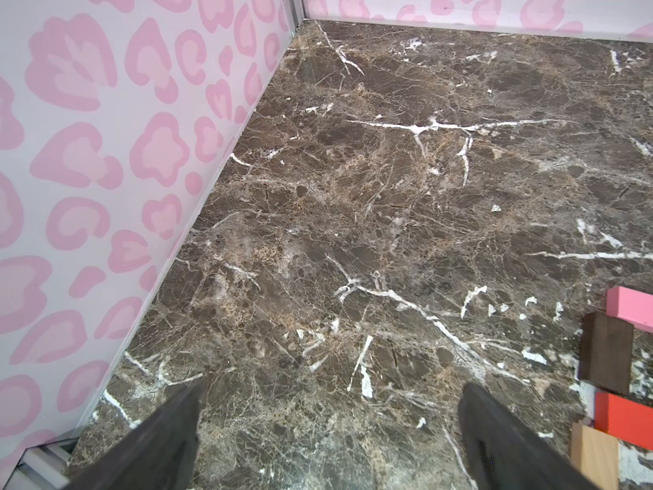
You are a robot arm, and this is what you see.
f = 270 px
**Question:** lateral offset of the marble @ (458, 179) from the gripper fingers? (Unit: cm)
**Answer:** Right: 16.1 centimetres.

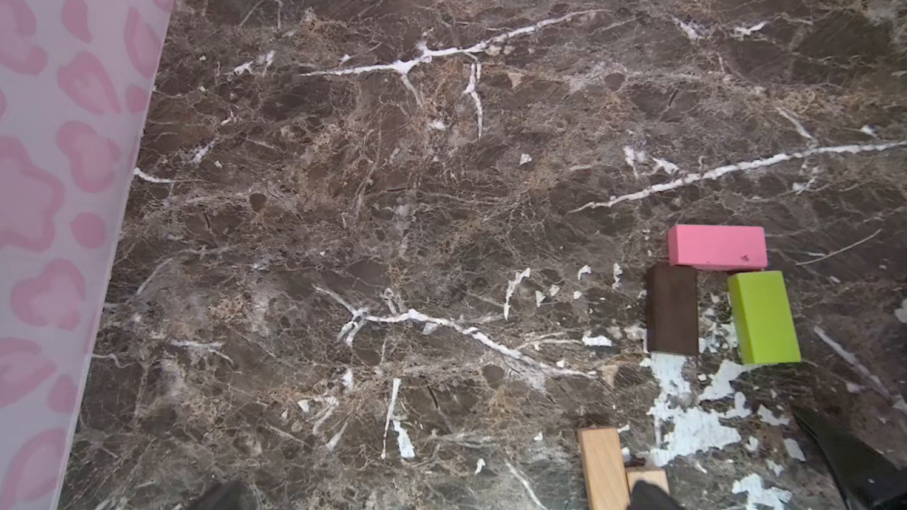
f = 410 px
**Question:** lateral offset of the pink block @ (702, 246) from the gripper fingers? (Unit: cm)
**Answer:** Right: 19.9 centimetres.

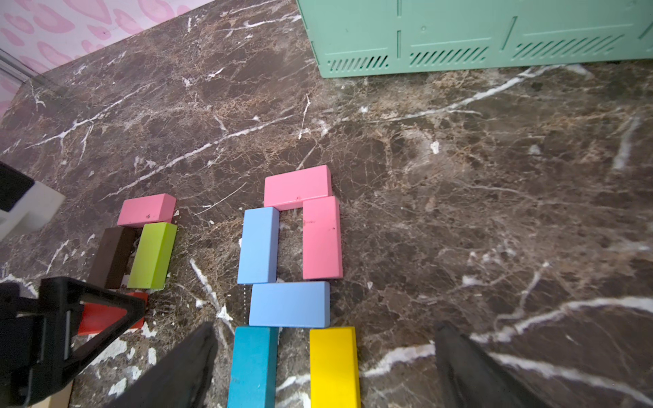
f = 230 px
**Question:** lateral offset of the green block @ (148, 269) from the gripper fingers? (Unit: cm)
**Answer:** Left: 17.1 centimetres.

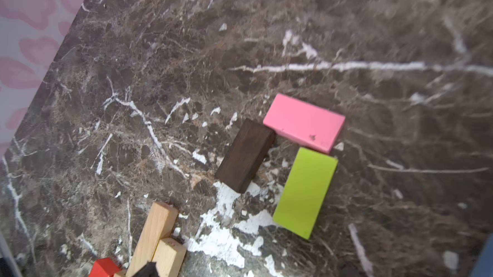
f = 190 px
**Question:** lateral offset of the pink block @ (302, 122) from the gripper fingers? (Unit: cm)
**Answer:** Right: 4.4 centimetres.

